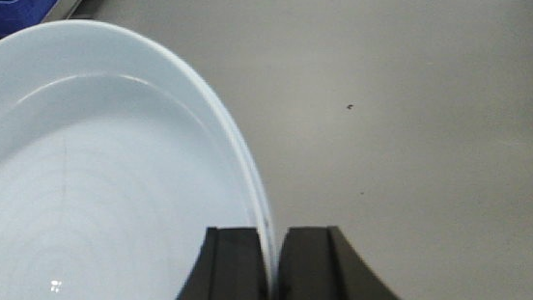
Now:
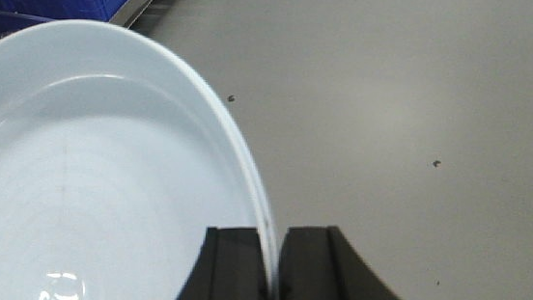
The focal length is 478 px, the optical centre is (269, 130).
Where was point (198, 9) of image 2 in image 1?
[121, 14]
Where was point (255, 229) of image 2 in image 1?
on the gripper
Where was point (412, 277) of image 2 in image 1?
[358, 190]
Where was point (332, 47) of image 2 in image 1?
[255, 27]
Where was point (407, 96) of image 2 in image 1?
[328, 55]
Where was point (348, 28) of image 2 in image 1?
[266, 10]
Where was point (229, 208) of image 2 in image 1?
moved
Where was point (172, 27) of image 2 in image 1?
hidden
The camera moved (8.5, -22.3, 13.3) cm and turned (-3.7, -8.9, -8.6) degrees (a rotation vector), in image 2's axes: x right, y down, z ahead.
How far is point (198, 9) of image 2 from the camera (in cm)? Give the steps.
In image 1: (121, 14)
Lens distortion: small
Corrected for the turn = (121, 14) rotated by (3.7, 8.9, 8.6) degrees = (218, -30)
Shift in y = -30 - 9 = -39 px
Pixels from centre = -30 - 130 = -160 px
Depth = (focal length · move down - pixels from centre · move ahead) / shift = (478 · (-22.3) - (-160) · 13.3) / (-39) = (-10659.4 - (-2128)) / (-39) = -8531.4 / (-39) = 218.8 cm
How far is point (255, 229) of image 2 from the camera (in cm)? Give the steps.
In image 1: it moves with the camera, so can't triangulate
Estimated depth ≈ 10.9 cm
